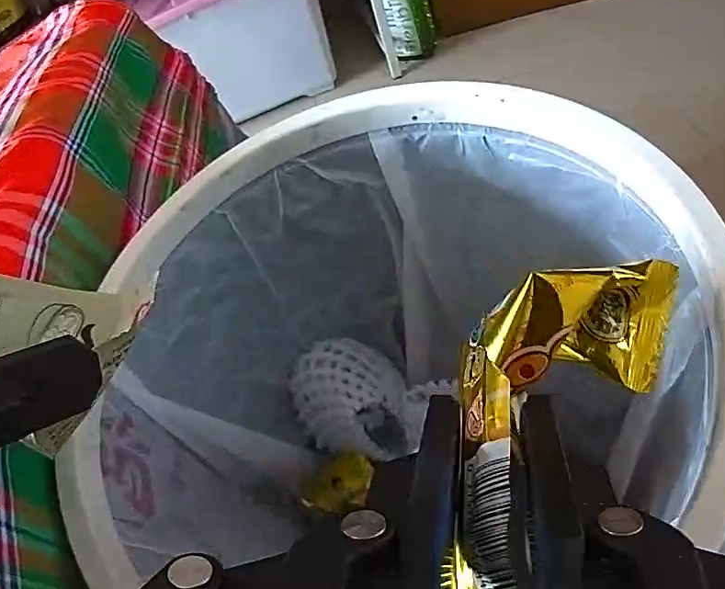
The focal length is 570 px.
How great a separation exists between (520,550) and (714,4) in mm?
1436

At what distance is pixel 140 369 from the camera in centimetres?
22.7

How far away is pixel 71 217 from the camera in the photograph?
0.813 feet

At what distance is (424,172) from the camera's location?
25.1 cm

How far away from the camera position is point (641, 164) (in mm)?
172

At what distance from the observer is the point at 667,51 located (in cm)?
95.4

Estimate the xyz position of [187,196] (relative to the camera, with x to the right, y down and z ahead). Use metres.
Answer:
(-0.078, -0.042, 0.240)

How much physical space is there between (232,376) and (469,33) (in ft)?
3.65

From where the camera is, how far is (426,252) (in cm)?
27.7

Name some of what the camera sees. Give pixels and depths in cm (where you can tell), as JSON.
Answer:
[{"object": "white foam net", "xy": [333, 392]}, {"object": "gold foil wrapper", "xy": [489, 484], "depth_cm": 9.5}]

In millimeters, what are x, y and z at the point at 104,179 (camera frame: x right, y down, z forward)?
(-149, -62, 293)

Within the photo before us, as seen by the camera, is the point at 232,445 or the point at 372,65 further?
the point at 372,65

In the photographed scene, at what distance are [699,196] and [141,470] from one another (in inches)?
8.90

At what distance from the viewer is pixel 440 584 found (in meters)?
0.07

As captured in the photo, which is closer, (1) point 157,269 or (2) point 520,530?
(2) point 520,530

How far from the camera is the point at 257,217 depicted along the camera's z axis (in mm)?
261

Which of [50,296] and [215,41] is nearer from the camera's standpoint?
[50,296]

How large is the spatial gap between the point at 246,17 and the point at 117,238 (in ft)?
2.78
